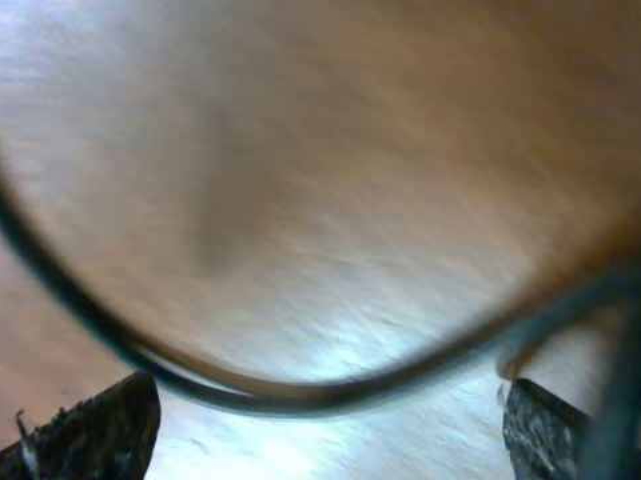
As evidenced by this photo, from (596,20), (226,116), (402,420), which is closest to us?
(596,20)

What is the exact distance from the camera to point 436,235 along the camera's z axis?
91 millimetres

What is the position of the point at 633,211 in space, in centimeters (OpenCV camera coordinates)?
(5.9, -0.5, 7.9)

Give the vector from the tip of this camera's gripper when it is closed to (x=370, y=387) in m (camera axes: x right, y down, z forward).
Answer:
(0.010, 0.004, 0.018)

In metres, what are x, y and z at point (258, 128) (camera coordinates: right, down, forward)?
(-0.013, -0.024, 0.092)

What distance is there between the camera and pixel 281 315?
0.365ft

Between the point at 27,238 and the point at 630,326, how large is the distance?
15.3 centimetres

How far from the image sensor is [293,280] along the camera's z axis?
0.11 m

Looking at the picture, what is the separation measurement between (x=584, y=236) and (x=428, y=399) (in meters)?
0.06

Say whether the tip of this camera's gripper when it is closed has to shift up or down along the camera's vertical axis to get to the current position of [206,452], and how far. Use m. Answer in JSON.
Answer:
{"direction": "down", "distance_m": 0.035}

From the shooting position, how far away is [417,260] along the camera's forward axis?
95 millimetres

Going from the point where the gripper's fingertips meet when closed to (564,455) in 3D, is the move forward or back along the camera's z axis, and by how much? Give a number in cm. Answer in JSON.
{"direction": "back", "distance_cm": 2.5}

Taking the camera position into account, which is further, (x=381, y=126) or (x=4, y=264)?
(x=4, y=264)

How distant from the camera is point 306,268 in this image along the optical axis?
0.10 m

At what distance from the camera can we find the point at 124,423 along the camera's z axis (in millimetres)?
81

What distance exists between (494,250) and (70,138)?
102mm

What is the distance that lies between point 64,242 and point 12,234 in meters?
0.02

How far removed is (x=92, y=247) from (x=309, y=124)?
0.233ft

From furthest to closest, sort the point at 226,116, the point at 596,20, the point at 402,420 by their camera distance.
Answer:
1. the point at 402,420
2. the point at 226,116
3. the point at 596,20

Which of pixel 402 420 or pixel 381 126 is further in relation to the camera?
pixel 402 420

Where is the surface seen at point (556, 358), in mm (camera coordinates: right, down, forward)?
(53, 27, 96)

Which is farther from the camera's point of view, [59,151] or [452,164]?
[59,151]

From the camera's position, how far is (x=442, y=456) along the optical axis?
0.12m

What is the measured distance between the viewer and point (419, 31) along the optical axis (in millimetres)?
76

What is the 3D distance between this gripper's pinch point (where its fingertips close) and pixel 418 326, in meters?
0.03

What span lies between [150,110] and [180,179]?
0.02 m

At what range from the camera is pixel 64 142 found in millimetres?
107
